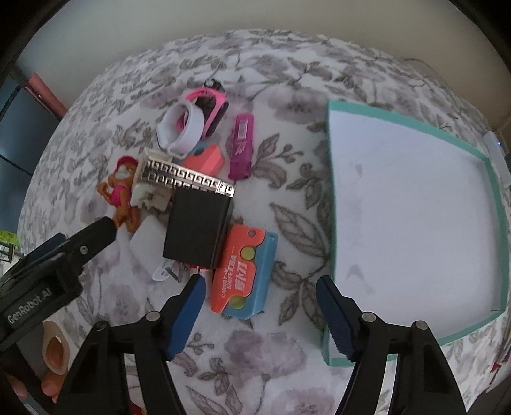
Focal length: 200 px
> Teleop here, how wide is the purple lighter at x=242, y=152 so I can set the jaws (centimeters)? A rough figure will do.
2 cm
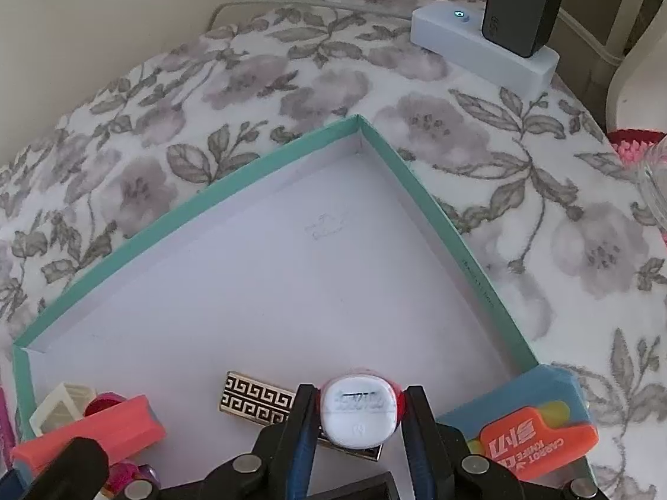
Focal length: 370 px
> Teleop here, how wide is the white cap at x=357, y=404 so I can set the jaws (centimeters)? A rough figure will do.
2 cm
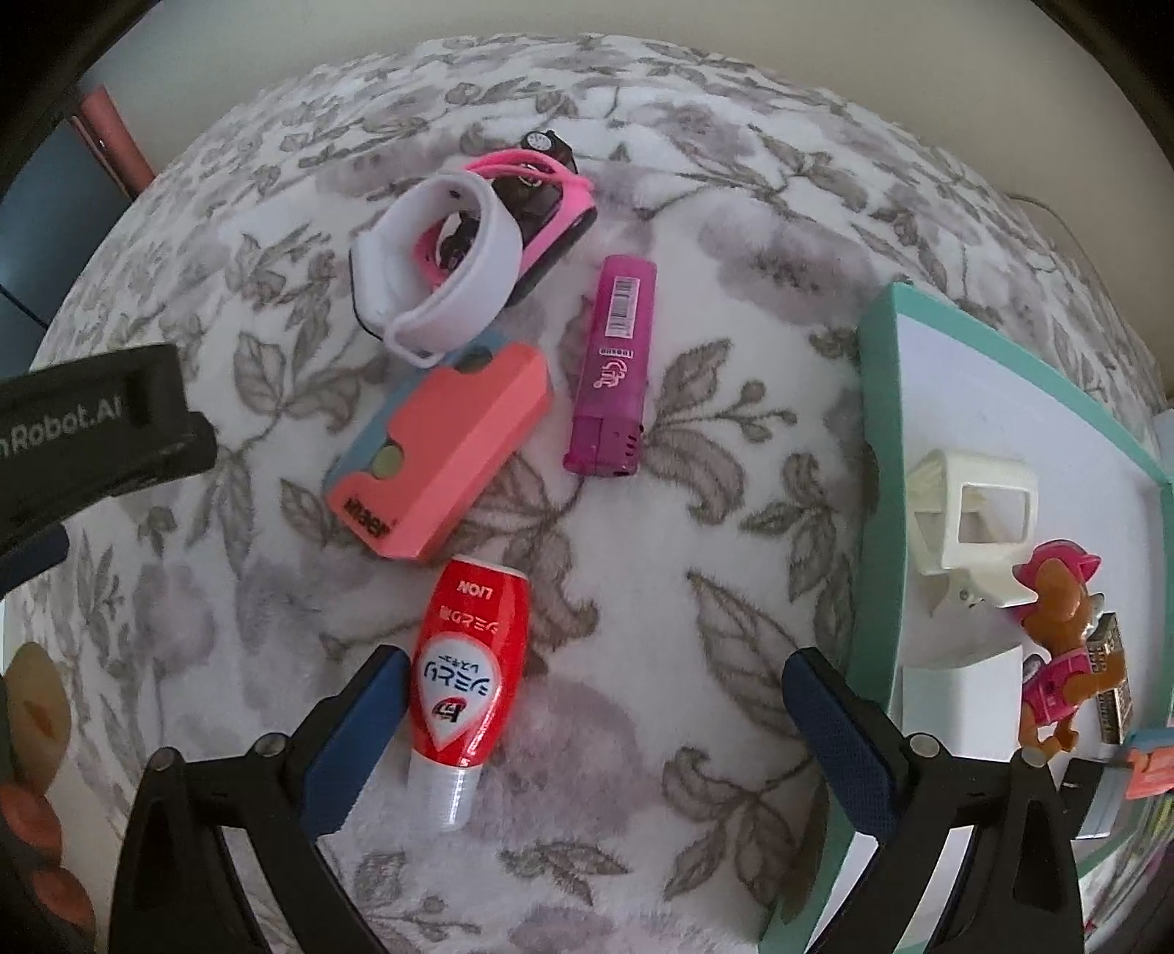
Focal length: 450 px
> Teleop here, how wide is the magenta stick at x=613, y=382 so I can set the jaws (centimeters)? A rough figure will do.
2 cm
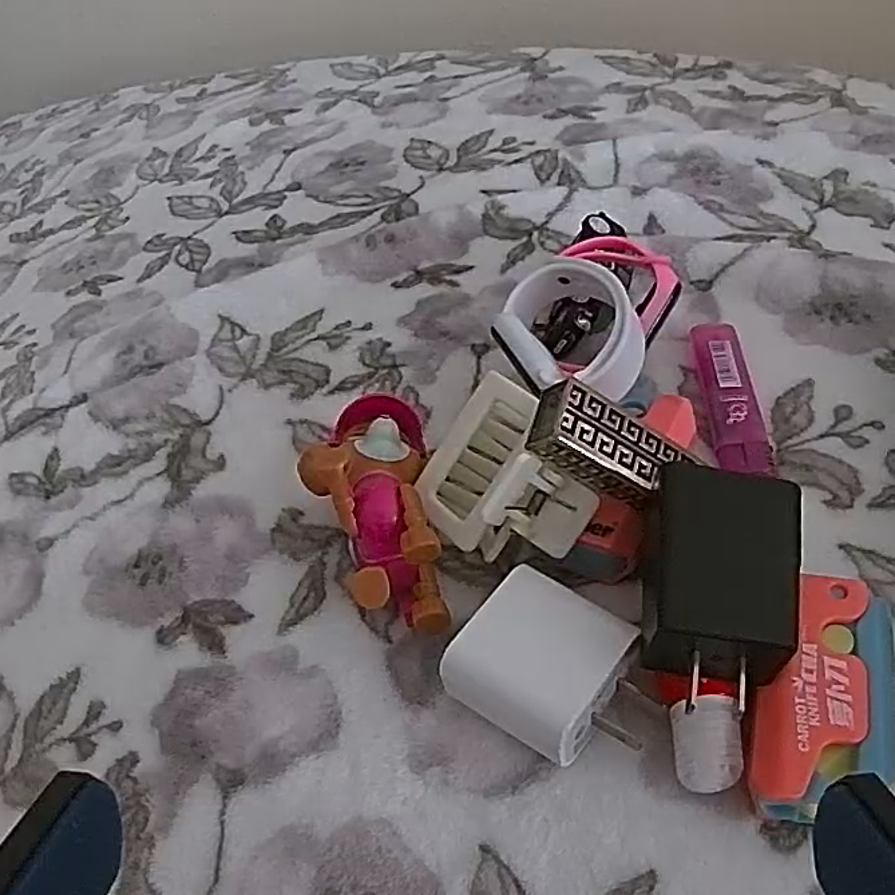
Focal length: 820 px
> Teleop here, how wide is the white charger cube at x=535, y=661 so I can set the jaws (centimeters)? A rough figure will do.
4 cm
